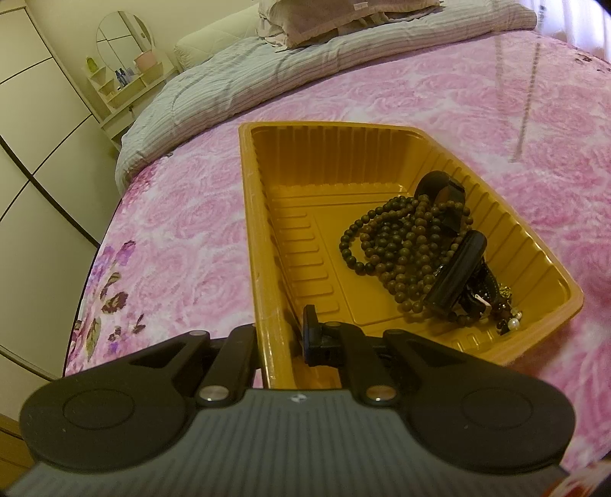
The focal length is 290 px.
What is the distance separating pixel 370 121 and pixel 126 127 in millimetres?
1768

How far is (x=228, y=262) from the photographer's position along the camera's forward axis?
0.333 metres

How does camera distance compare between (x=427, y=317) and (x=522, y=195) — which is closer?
(x=427, y=317)

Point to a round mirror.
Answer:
[117, 42]

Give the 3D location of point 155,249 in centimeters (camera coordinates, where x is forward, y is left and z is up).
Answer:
(41.5, 22.9, -1.0)

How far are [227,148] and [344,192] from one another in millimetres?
361

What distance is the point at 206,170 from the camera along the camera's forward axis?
1.708 feet

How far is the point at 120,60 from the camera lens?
1569mm

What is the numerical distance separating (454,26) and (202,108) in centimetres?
74.8

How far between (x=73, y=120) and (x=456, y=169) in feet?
7.138

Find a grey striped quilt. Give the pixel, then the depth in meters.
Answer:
(237, 80), 0.623 meters

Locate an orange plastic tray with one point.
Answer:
(267, 214)

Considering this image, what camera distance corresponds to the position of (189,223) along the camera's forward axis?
42.2cm

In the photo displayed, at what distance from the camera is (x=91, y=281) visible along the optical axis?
0.437 meters

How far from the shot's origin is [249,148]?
215mm

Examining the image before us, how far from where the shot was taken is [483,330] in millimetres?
170

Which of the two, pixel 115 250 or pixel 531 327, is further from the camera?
pixel 115 250

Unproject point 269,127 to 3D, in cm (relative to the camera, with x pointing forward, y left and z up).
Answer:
(25.5, 2.8, 11.0)

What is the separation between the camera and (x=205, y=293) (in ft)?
1.026

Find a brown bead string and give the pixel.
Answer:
[397,245]

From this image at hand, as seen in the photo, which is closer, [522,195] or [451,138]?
[522,195]
